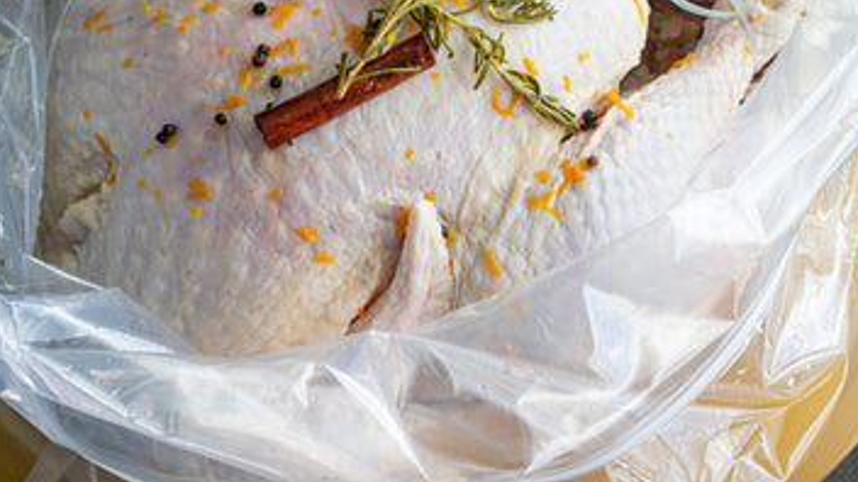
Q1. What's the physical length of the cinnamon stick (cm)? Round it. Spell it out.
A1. eight centimetres

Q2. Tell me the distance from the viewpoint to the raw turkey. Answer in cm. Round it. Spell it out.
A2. seventy-nine centimetres

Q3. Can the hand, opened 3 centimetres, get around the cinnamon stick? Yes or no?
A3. yes

